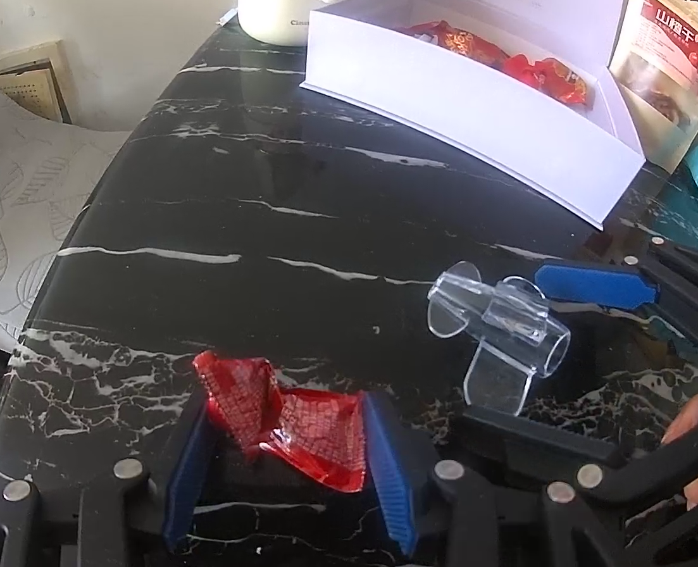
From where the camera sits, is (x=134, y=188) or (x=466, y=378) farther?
(x=134, y=188)

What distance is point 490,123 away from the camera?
0.206 m

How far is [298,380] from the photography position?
0.434ft

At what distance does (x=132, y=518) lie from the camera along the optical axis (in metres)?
0.058

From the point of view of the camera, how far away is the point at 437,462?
0.084 m

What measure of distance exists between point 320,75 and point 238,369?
0.211m

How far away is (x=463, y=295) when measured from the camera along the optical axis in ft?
0.462

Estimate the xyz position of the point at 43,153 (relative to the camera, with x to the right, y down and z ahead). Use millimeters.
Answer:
(-577, -260, 546)

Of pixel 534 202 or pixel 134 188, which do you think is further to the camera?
pixel 534 202

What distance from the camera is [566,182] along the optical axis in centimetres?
20.6

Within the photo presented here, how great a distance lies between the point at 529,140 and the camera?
0.201 meters

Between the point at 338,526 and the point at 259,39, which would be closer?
the point at 338,526

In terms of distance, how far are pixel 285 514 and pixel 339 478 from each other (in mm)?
22

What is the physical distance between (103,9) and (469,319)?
2.620ft

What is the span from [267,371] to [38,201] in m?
0.650

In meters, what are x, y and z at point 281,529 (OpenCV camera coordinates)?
(-0.019, 0.077, 0.102)

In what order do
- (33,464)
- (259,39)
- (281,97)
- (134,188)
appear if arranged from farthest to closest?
(259,39) > (281,97) > (134,188) > (33,464)

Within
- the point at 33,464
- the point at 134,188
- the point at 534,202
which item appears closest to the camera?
the point at 33,464

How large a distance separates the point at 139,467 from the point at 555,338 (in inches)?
5.56

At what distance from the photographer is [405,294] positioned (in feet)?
0.525

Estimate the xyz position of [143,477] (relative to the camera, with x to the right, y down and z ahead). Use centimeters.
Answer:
(-4.2, 4.2, 6.7)

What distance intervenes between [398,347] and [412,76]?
0.161 metres

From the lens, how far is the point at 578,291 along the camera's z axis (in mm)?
153
